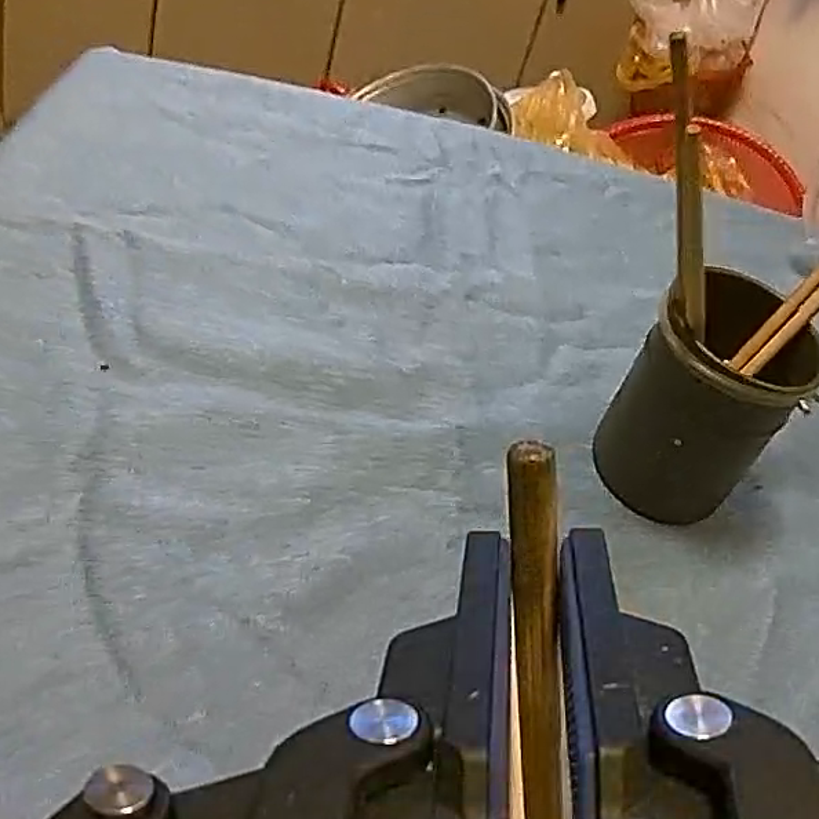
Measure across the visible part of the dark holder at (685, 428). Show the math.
True size ≈ 12.4 cm
Opposite edges: (612, 493), (780, 297)
Apparent size = √((780 − 612)² + (493 − 297)²) = 258 px
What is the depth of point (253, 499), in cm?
33.5
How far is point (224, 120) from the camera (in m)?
0.545
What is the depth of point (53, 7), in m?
1.407
